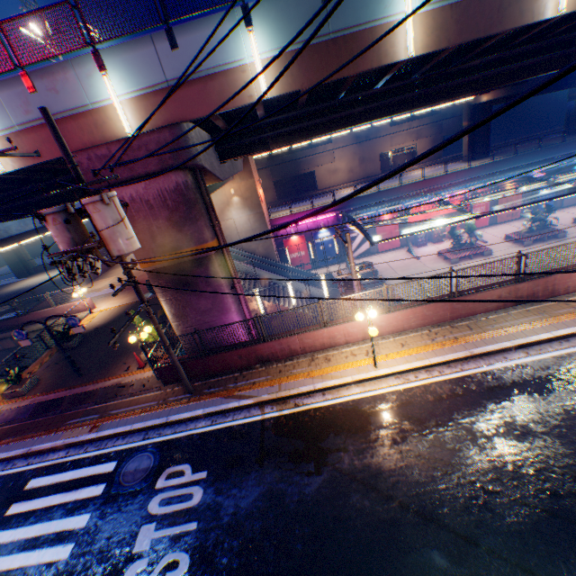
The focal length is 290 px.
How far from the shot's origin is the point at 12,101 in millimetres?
9750

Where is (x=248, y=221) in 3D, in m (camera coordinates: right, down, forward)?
(-3.84, -6.49, 28.23)

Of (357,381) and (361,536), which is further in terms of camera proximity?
(357,381)

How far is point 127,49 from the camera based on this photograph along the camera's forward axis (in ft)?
30.6

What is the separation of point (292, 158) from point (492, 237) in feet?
106

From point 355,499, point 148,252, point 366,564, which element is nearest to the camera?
point 366,564

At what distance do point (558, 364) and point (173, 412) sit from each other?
12989 millimetres

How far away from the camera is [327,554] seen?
618 cm

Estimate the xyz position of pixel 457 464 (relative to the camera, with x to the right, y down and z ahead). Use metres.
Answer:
(4.19, 4.36, 7.11)

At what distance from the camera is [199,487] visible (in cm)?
819

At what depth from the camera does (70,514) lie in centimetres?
841

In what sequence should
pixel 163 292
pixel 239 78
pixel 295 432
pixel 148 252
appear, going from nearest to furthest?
pixel 295 432, pixel 239 78, pixel 148 252, pixel 163 292

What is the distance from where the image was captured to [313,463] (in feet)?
26.2

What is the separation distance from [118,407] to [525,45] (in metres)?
23.3

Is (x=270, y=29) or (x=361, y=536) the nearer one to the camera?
(x=361, y=536)

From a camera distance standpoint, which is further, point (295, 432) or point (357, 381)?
point (357, 381)

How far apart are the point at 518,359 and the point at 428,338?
8.90ft

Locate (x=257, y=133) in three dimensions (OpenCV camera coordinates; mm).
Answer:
(-1420, -7269, 13562)

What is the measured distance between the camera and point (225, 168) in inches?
590

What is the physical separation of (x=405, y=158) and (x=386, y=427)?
178 feet

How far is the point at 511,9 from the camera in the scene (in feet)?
30.7

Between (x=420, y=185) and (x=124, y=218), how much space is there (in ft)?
105

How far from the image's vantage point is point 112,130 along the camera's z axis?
1027cm
